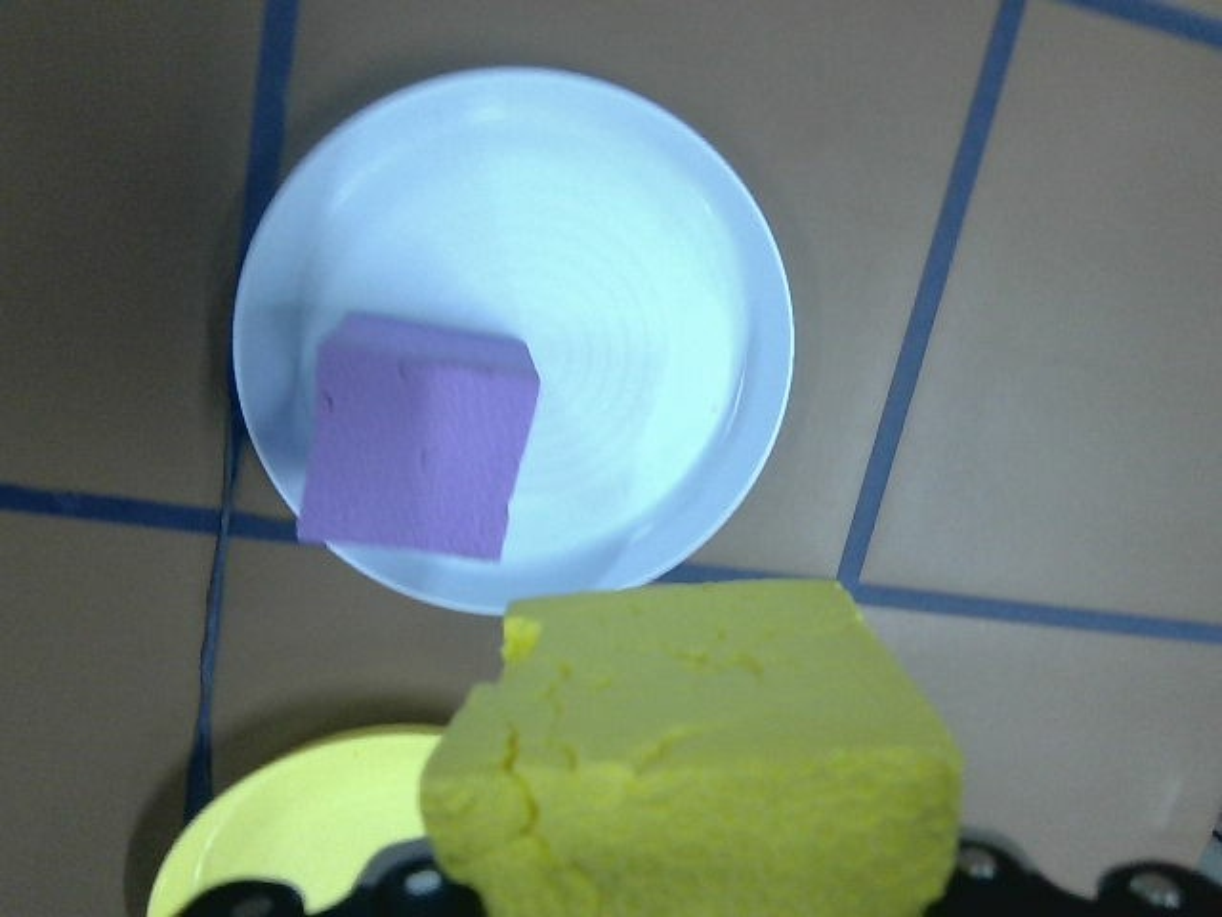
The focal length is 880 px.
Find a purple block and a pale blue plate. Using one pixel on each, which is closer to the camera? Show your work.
Purple block: at (424, 436), depth ≈ 27.5 cm
Pale blue plate: at (745, 363), depth ≈ 33.9 cm
Depths: 27.5 < 33.9
Closer: purple block
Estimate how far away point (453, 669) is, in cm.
36.2
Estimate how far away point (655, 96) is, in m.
0.310
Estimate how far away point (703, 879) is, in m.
0.109
